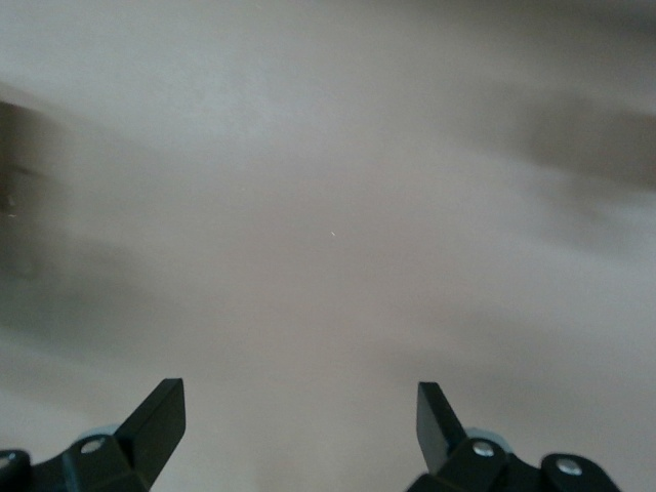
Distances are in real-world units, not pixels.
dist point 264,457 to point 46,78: 68.9 cm
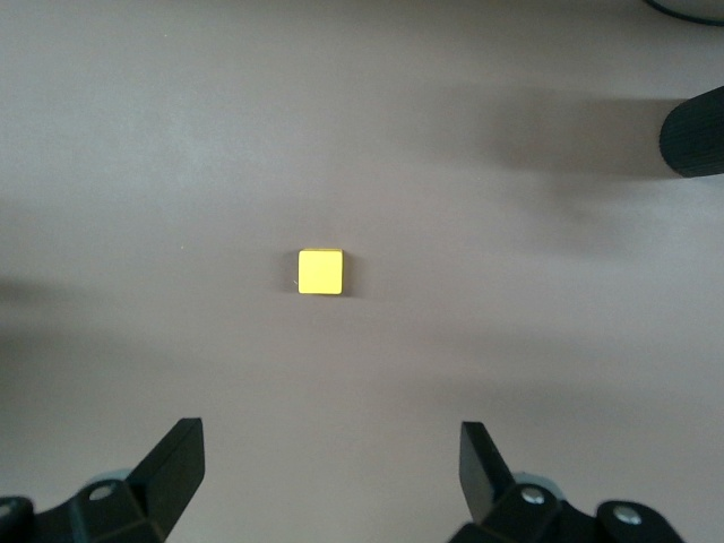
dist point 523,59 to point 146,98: 45.9 cm
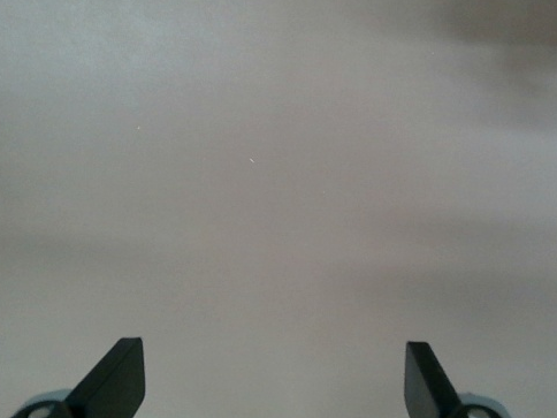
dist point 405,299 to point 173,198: 34.0 cm
